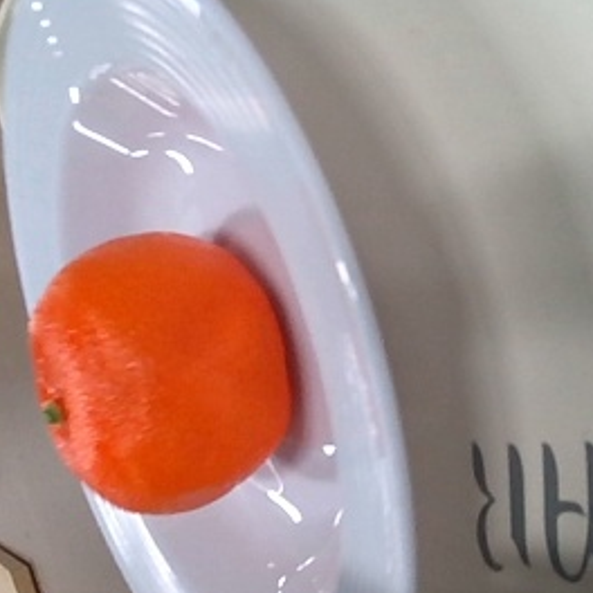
The plate located at <144, 111> is placed, relative to the cutting board located at <10, 587>, to the right in this shot.
Horizontal move in the image needed to bring the orange located at <160, 351> to the cutting board located at <10, 587>: left.
In this shot, the vertical image direction of the plate located at <144, 111> with respect to the cutting board located at <10, 587> is up.
Vertical direction in the photo, the plate located at <144, 111> to the orange located at <160, 351>: down.
the depth move for the plate located at <144, 111> to reach the cutting board located at <10, 587>, relative to the camera, is farther
the depth move for the orange located at <160, 351> to reach the cutting board located at <10, 587>, relative to the camera, is farther
